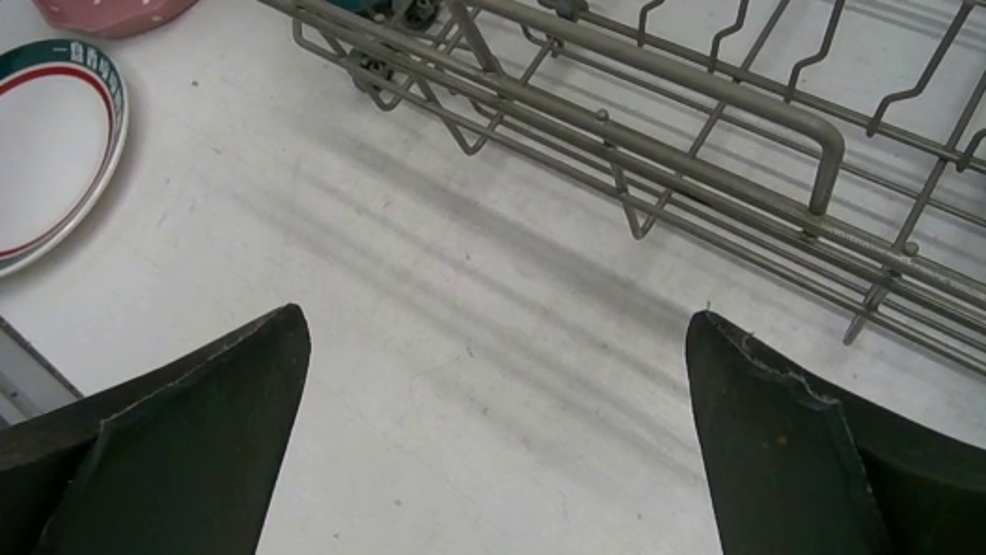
[request] The rack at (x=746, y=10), left or right of the fingertips, and how much? Roughly is fine. Tell me briefly.
[reply] Around 13 cm right.
[request] if the hand moves 10 cm straight ahead, does it still fall short of the rack
(Y/N)
[reply] Y.
